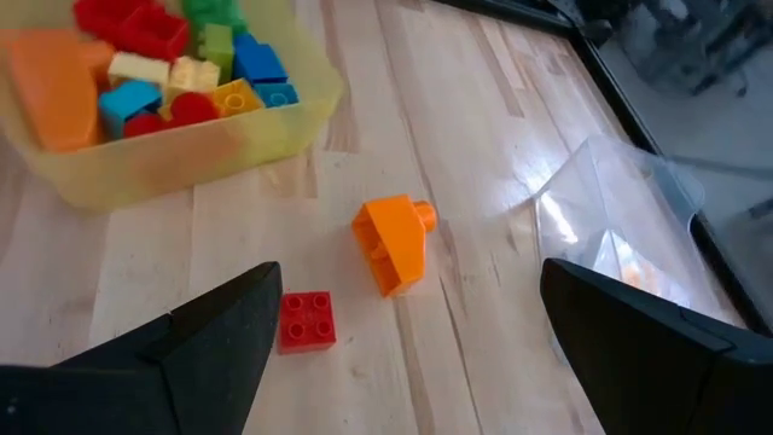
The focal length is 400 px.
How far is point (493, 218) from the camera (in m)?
0.361
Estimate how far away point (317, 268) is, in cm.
27.2
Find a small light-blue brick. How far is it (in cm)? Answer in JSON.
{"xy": [135, 97], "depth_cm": 24.9}
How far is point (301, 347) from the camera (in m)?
0.225
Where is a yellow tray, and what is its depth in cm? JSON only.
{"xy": [109, 175], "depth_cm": 21.7}
